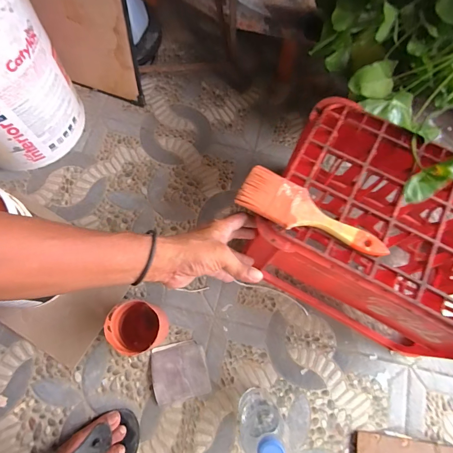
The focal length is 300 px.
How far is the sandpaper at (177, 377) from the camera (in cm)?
57.7
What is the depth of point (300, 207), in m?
0.402
